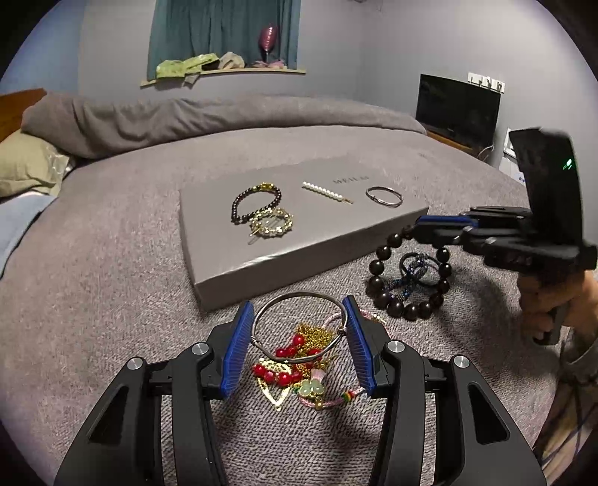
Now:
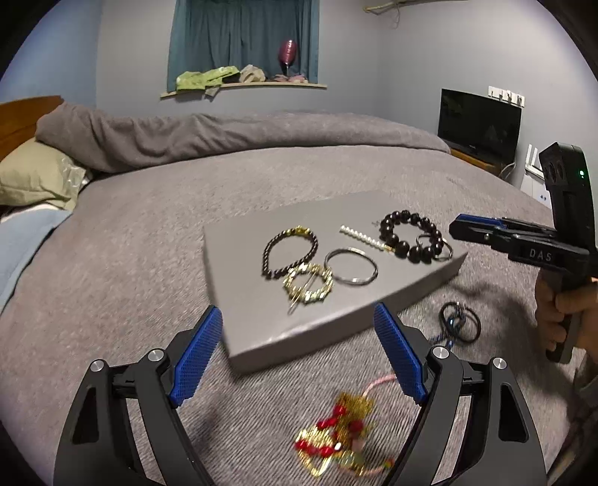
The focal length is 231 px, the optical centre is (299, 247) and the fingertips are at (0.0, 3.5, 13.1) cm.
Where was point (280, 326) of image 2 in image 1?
[243, 257]
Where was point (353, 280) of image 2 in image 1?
[311, 221]
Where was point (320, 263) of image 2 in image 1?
[282, 208]
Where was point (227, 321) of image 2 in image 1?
[195, 258]
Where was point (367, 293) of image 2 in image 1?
[326, 231]
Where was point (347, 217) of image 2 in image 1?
[311, 175]
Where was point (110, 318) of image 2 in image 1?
[93, 275]
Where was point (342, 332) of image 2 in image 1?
[302, 273]
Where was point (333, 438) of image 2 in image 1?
[292, 368]
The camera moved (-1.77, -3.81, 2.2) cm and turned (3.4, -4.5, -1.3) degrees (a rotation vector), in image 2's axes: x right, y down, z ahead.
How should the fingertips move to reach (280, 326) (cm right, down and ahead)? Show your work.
Match in image 1: (243, 257)
Lens distortion: small
With the camera's turn undone = (243, 257) rotated by (-3.4, 4.5, 1.3) degrees = (261, 269)
Shift in y = 269 - 326 = -57 px
Pixels from centre = 269 - 247 = 22 px
Depth = (focal length · move down - pixels from centre · move ahead) / shift = (231 · (-3.81) - 22 · 2.2) / (-57) = (-880.11 - 48.4) / (-57) = -928.51 / (-57) = 16.3 cm
Right of the camera ≈ -1.4 cm
Down from the camera ≈ 5.8 cm
Offset = (right, down, depth) - fingertips = (-1.4, 5.8, 16.3) - (0.0, 3.5, 13.1) = (-1.4, 2.3, 3.2) cm
Would the fingertips close on that exact spot? no
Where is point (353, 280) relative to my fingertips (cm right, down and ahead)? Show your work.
Match in image 1: (311, 221)
Lens distortion: small
With the camera's turn undone = (311, 221) rotated by (-3.4, 4.5, 1.3) degrees = (330, 235)
Shift in y = 235 - 280 = -45 px
Pixels from centre = 235 - 247 = -12 px
Depth = (focal length · move down - pixels from centre · move ahead) / shift = (231 · (-3.81) - (-12) · 2.2) / (-45) = (-880.11 - (-26.4)) / (-45) = -853.71 / (-45) = 19.0 cm
Right of the camera ≈ 4.6 cm
Down from the camera ≈ 2.8 cm
Offset = (right, down, depth) - fingertips = (4.6, 2.8, 19.0) - (0.0, 3.5, 13.1) = (4.6, -0.7, 5.9) cm
Would the fingertips close on that exact spot? no
